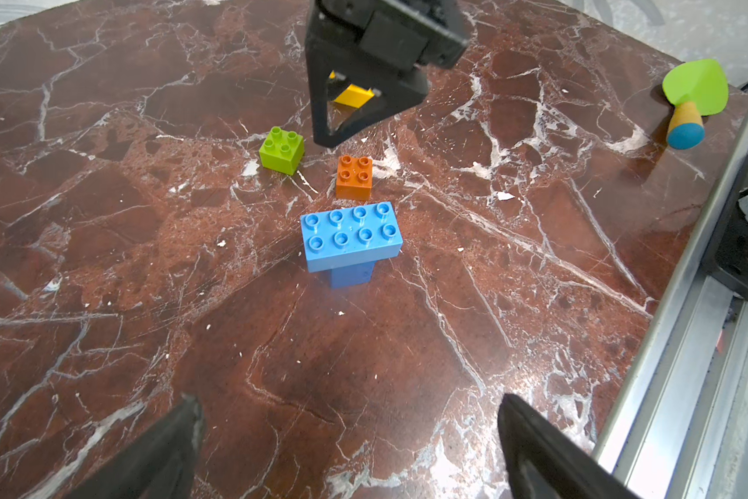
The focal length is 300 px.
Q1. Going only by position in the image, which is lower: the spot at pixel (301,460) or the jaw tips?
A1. The spot at pixel (301,460)

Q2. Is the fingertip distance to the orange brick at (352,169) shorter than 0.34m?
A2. Yes

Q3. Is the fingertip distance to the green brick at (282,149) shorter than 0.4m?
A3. Yes

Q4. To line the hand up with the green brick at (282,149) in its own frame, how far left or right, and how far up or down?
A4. Left 0.062m, up 0.038m

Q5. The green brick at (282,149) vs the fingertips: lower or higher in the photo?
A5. Higher

